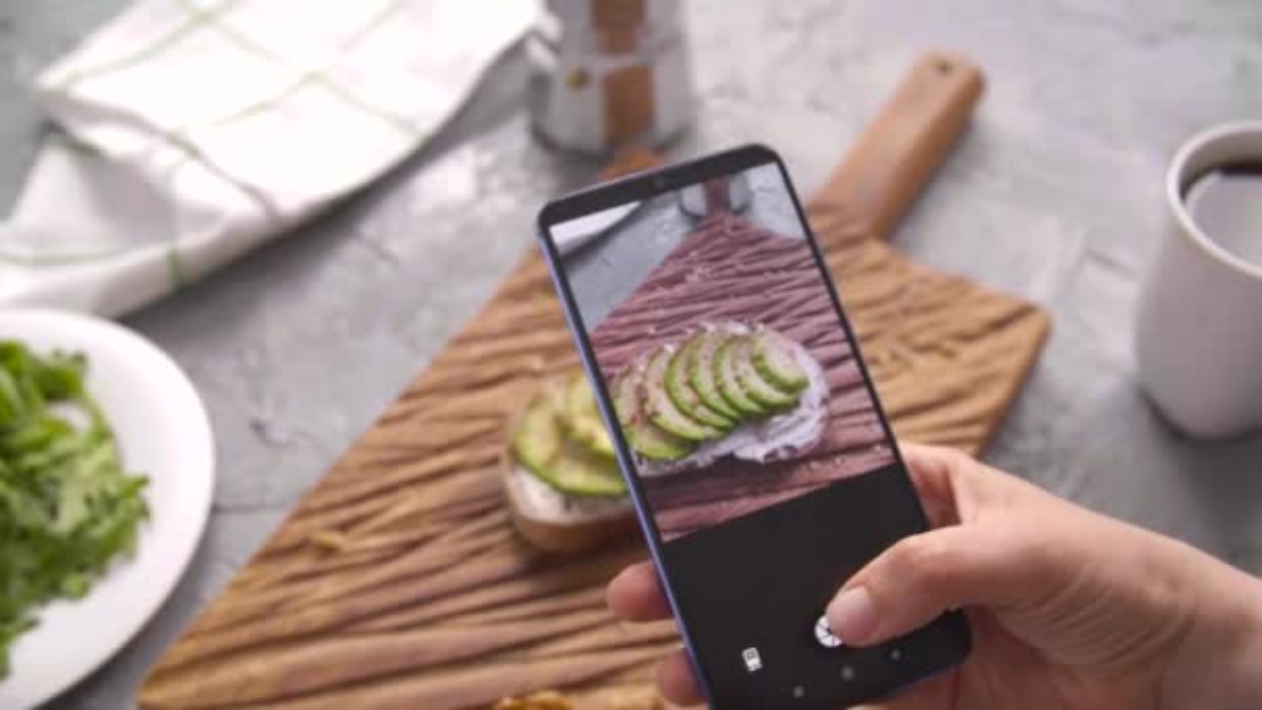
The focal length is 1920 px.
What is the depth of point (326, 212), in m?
1.002
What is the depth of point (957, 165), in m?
1.026
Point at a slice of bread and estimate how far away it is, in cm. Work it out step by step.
Position in the image: (561, 513)
Opposite edges: (505, 495), (629, 530)
Apparent size = sqrt((629 - 505)^2 + (530 - 495)^2) = 129 px
Actual size ≈ 5.5 cm
Distance = focal length * actual size / apparent size = 1920 * 5.5 / 129 = 81.9 cm
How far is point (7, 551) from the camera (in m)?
0.810
